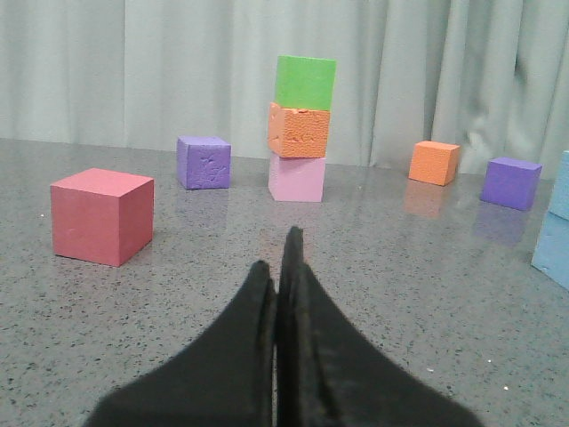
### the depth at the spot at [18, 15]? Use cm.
70.7 centimeters

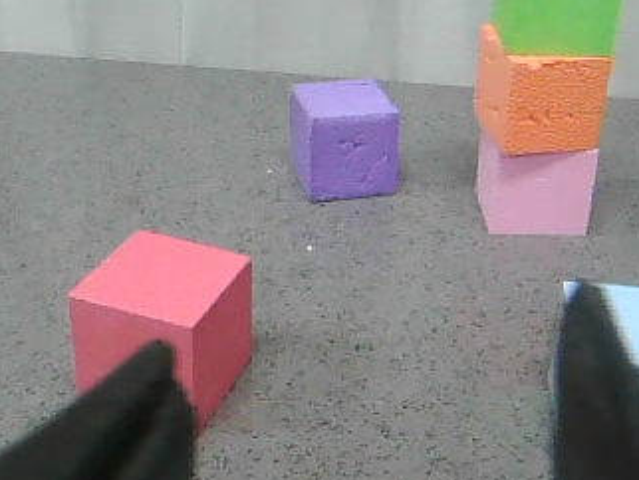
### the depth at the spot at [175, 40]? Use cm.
83.0 centimeters

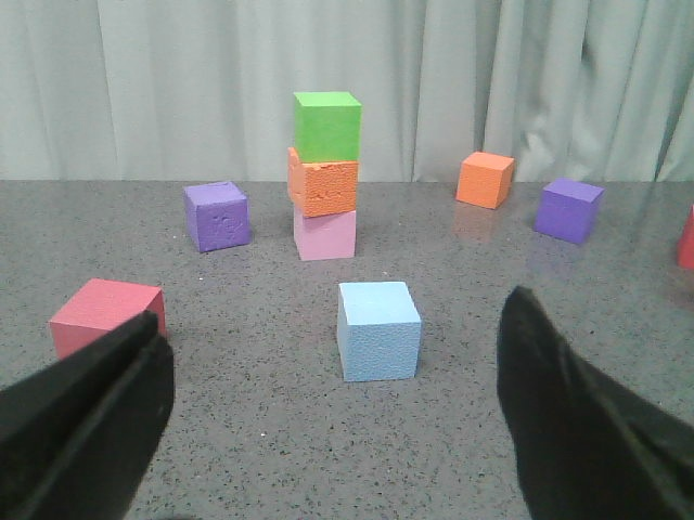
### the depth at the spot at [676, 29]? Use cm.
80.0 centimeters

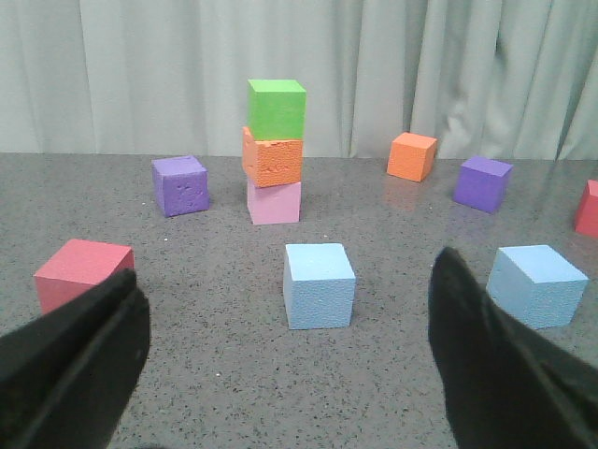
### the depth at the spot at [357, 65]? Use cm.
76.5 centimeters

